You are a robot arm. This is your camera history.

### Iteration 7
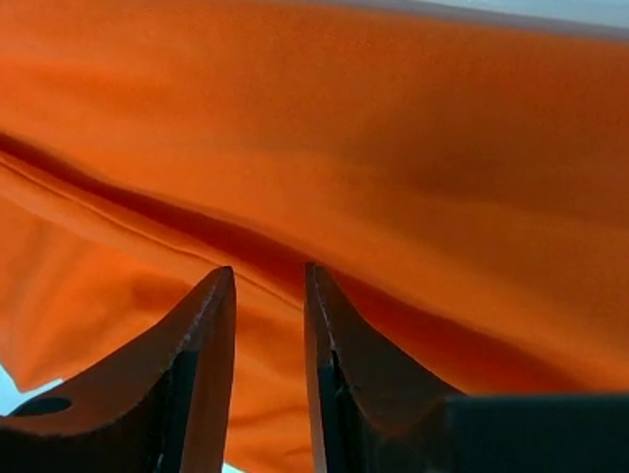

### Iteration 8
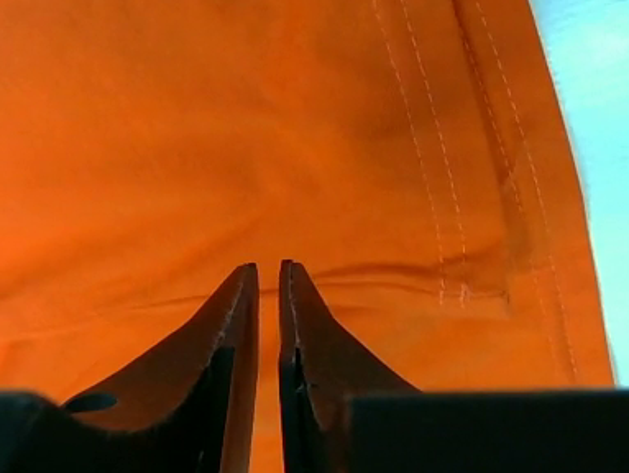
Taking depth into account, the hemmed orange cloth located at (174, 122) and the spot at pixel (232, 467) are 0.108 m apart.
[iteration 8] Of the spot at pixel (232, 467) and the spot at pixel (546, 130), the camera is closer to the spot at pixel (232, 467).
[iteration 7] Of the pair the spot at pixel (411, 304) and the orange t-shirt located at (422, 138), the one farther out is the spot at pixel (411, 304).
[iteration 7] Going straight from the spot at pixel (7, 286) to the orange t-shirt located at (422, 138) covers 0.235 m.
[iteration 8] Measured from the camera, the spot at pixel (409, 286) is 0.205 m away.
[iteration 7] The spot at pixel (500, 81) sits 0.139 m from the camera.
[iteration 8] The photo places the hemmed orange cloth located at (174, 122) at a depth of 0.188 m.
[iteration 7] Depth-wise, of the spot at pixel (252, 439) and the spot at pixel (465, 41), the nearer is the spot at pixel (465, 41).
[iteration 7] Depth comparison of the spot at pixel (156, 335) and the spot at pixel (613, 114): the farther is the spot at pixel (613, 114).
